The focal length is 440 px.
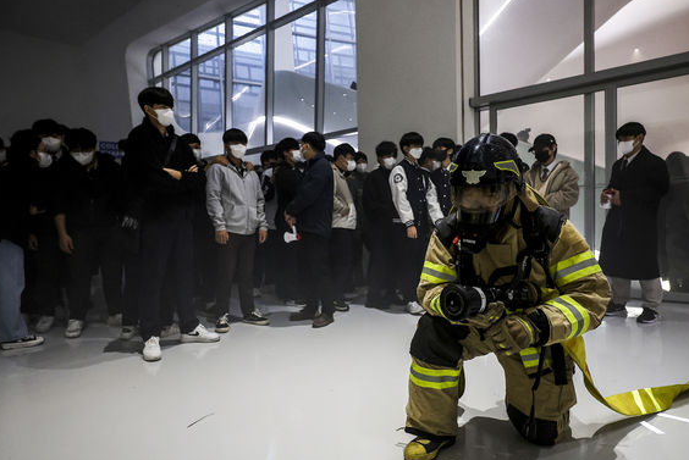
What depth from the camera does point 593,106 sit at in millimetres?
4684

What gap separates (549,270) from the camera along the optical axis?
147 cm

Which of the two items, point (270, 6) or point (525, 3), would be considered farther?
point (270, 6)

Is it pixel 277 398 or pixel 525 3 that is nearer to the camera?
pixel 277 398

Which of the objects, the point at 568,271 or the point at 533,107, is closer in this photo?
the point at 568,271

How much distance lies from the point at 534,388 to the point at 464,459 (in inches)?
14.0

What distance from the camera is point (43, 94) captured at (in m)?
12.2

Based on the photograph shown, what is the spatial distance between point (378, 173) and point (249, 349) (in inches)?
87.6

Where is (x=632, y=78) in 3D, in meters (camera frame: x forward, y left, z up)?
(4.41, -2.93, 1.54)

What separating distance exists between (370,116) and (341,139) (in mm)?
1277

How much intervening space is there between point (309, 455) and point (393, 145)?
3.48 metres

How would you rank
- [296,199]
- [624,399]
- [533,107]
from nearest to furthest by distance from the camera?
[624,399]
[296,199]
[533,107]

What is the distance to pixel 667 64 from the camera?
13.6 feet

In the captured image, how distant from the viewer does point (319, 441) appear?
67.2 inches

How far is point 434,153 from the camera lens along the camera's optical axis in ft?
14.9

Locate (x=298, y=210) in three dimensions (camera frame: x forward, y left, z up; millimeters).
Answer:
(3684, 370, 155)

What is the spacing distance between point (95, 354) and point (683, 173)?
5.23 meters

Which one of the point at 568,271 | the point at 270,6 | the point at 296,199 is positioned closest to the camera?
the point at 568,271

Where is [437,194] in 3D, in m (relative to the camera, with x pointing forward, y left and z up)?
(4.38, -0.93, 0.35)

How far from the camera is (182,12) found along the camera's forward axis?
377 inches

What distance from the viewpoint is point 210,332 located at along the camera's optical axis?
10.8 ft

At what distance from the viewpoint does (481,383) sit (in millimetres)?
2292

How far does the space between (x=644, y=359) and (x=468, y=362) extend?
1.07 m
